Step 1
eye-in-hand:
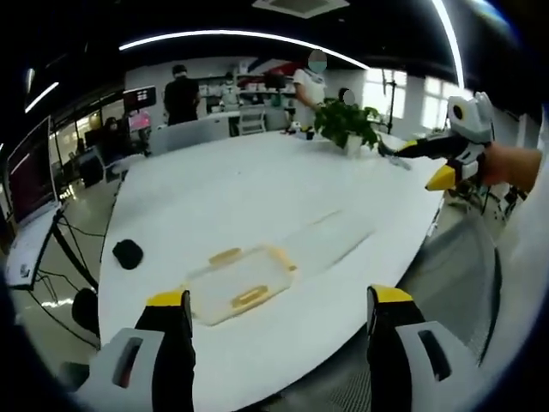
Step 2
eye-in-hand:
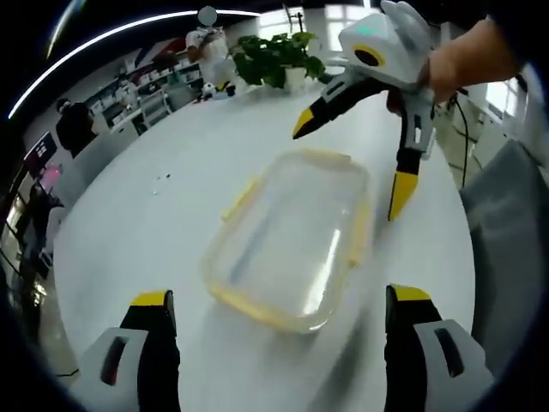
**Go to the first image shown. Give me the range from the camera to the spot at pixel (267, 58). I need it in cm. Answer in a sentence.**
The spot at pixel (267, 58) is at a depth of 402.3 cm.

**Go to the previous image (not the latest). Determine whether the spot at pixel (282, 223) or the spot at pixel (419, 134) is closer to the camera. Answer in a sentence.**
From the camera's viewpoint, the closer of the spot at pixel (282, 223) and the spot at pixel (419, 134) is the spot at pixel (282, 223).

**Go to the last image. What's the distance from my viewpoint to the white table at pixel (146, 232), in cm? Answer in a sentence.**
The white table at pixel (146, 232) appears at a camera distance of 24.8 cm.

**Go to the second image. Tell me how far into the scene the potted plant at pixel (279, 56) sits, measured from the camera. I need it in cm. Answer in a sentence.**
The potted plant at pixel (279, 56) sits 46.5 cm from the camera.

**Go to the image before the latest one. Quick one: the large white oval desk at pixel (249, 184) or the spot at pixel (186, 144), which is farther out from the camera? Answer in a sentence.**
Of the pair the spot at pixel (186, 144) and the large white oval desk at pixel (249, 184), the one farther out is the spot at pixel (186, 144).

